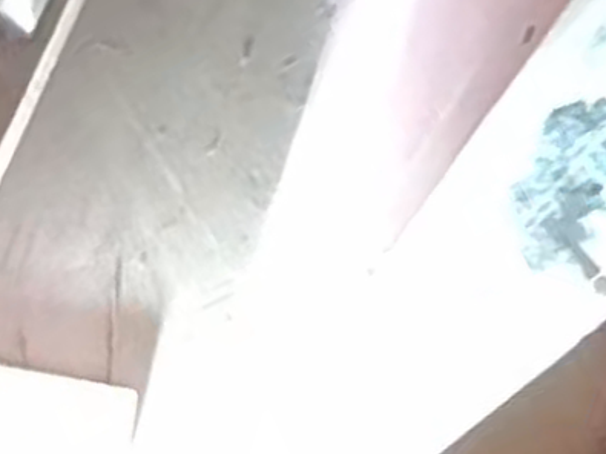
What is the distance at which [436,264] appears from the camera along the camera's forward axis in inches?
67.58

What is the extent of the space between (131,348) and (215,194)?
12.31 inches

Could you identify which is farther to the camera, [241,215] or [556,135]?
[241,215]

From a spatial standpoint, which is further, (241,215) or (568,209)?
(241,215)

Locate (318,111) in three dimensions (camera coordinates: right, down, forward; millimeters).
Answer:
(24, -195, 1832)

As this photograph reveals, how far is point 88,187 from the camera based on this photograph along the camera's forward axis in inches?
67.24

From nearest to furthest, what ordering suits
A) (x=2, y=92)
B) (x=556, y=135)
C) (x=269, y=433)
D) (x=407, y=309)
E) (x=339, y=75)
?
(x=556, y=135), (x=2, y=92), (x=269, y=433), (x=407, y=309), (x=339, y=75)

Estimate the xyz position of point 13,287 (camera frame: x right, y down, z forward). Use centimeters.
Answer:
(-43.7, 9.4, 158.2)

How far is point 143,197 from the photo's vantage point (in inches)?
68.14

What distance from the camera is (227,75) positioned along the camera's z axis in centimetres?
184.9

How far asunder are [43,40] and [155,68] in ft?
1.357

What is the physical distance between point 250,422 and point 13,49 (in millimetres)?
624

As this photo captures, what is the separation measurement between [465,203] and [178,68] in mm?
518

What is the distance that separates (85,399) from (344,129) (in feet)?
2.141

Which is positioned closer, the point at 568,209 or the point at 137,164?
the point at 568,209

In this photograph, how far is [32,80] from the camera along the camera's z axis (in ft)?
4.450

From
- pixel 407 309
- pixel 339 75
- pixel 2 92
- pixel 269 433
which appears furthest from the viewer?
pixel 339 75

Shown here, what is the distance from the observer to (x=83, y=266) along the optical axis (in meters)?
1.644

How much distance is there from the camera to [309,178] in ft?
5.865

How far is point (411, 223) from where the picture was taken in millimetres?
1764

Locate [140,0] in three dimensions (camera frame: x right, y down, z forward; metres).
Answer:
(-0.278, -0.392, 1.823)

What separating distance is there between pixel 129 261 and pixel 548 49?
1.347m

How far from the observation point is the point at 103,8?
1.803 meters
